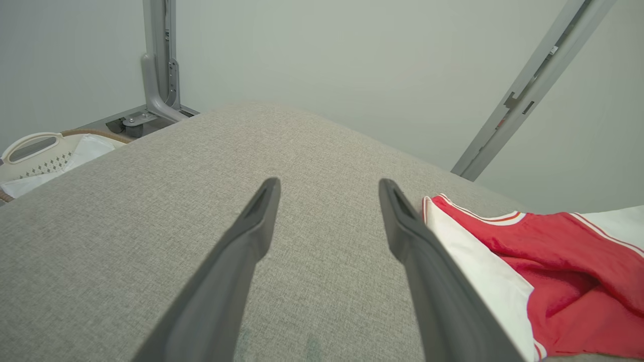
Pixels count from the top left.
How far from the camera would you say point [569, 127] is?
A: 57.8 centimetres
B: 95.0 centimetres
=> A
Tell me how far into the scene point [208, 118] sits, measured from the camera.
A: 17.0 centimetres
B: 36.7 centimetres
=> B
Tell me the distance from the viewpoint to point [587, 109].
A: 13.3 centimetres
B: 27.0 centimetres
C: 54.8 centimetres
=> C
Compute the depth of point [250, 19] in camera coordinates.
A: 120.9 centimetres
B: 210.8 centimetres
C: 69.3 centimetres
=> C
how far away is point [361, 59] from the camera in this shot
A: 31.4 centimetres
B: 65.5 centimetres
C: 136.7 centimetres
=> B
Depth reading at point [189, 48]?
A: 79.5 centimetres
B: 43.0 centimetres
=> A
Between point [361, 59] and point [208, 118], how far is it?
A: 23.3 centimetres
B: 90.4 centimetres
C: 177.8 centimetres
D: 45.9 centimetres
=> D
